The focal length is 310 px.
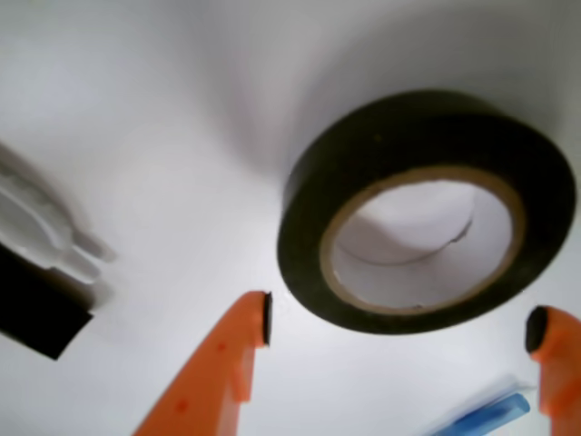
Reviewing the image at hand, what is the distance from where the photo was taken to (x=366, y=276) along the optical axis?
0.087m

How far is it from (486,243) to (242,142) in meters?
0.064

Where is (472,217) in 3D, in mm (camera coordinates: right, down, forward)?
(46, -2, 83)

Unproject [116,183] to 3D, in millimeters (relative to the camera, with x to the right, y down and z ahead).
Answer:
(-46, -10, 78)

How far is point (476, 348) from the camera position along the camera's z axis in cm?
12.0

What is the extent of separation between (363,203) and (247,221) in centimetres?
3.6

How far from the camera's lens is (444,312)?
8.2 centimetres

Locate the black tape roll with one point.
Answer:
[427, 209]

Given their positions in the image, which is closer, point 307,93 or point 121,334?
point 307,93

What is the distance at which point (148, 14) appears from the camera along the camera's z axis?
5.8 centimetres

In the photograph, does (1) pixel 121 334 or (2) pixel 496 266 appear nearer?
(2) pixel 496 266

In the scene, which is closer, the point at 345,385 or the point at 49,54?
the point at 49,54

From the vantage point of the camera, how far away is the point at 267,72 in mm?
64

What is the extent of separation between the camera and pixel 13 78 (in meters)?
0.064

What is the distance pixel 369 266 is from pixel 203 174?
5.3 cm

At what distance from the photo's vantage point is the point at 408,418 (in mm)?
154

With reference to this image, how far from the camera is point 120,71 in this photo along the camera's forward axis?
64mm

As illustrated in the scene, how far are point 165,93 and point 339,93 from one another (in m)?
0.037
